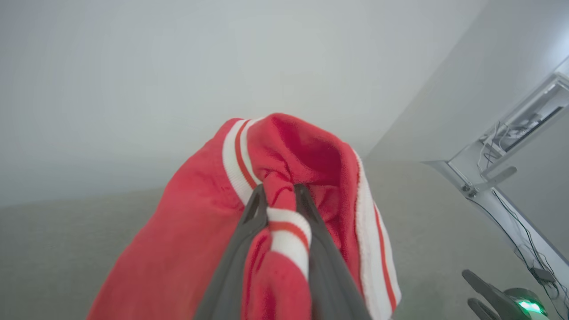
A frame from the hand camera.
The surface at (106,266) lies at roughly 0.25 m from the camera.
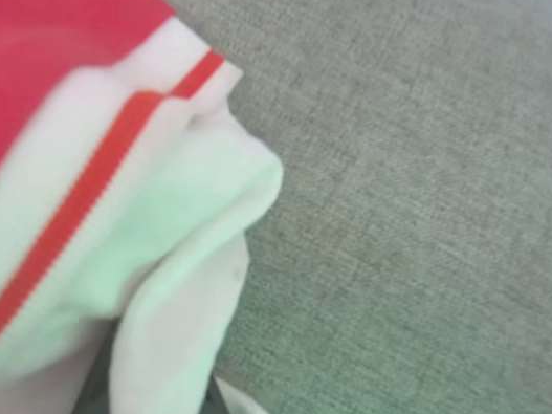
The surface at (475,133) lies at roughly 0.14 m from the camera.
